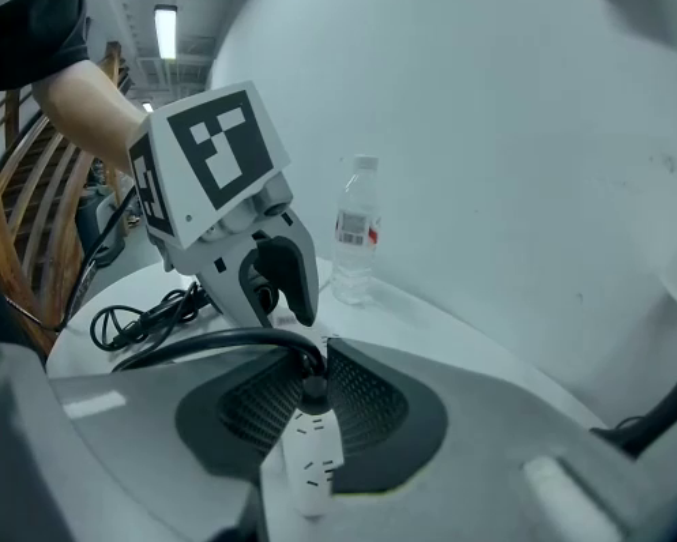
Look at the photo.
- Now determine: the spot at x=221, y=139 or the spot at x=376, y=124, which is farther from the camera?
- The spot at x=376, y=124 is further.
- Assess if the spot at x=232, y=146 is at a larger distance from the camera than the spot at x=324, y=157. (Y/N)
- N.
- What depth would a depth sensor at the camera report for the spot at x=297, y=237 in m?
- 0.179m, roughly.
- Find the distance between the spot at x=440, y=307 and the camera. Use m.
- I'd say 0.352m.
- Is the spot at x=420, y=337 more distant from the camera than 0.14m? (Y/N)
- Y.
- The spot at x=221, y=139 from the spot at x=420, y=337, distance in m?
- It's about 0.319m.
